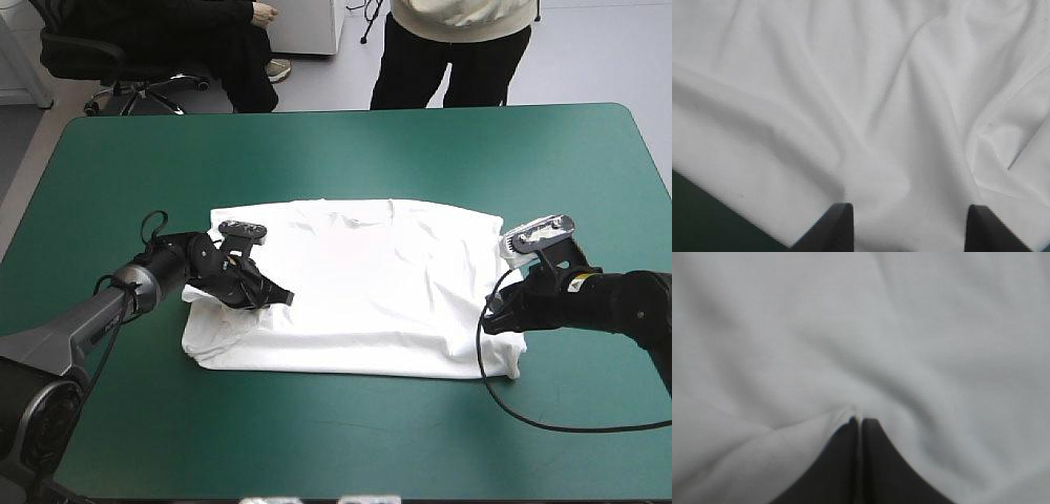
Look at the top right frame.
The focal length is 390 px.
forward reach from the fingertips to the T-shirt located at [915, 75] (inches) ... 7
